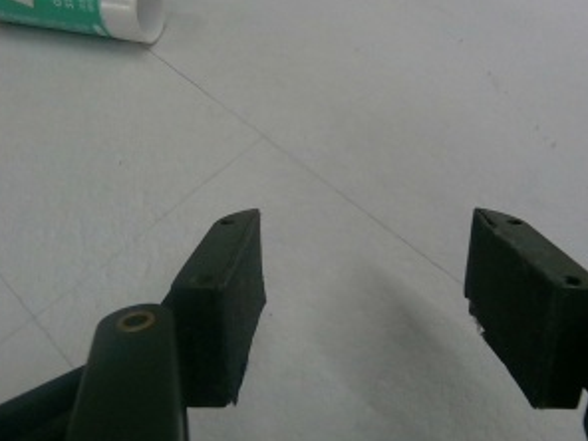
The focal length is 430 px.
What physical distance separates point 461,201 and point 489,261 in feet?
0.205

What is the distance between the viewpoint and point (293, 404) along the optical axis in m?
0.116

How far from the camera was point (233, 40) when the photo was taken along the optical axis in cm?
18.8

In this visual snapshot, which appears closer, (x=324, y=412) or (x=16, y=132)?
(x=324, y=412)

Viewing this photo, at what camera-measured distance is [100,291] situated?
13.5 centimetres

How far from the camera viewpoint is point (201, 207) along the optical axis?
147 millimetres

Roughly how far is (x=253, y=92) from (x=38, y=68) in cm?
8.9

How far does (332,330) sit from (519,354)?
5.8 centimetres

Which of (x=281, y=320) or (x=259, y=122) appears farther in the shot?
(x=259, y=122)

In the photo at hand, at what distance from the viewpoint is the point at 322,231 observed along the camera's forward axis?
14.1 centimetres

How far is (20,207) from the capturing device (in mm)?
150

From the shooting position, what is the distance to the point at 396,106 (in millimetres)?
166

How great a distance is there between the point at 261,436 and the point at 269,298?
1.46 inches

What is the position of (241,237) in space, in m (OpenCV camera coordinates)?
(-0.010, 0.003, 0.087)

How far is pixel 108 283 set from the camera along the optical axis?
0.445 ft

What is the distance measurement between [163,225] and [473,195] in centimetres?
10.5

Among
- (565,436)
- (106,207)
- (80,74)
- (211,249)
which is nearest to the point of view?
(211,249)

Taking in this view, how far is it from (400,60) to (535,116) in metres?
0.059

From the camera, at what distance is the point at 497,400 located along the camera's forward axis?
114 mm

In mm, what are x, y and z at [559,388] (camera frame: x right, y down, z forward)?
(45, 28, 70)

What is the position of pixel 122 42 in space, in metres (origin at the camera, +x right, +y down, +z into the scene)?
(-0.073, -0.076, 0.189)

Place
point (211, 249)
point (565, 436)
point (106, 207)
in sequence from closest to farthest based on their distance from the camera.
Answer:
point (211, 249) → point (565, 436) → point (106, 207)

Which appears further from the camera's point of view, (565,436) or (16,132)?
(16,132)
